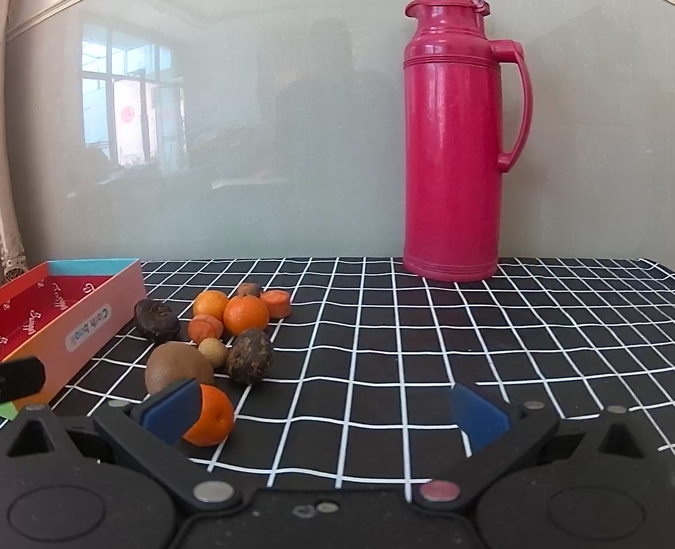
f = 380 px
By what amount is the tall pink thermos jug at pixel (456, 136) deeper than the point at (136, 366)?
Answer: 11.9 cm
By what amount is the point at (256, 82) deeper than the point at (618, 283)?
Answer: 8.1 cm
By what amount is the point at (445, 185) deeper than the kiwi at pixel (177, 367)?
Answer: 20.8 cm
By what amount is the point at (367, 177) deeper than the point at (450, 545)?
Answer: 51.6 cm
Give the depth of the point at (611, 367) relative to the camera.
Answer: 27.0 cm
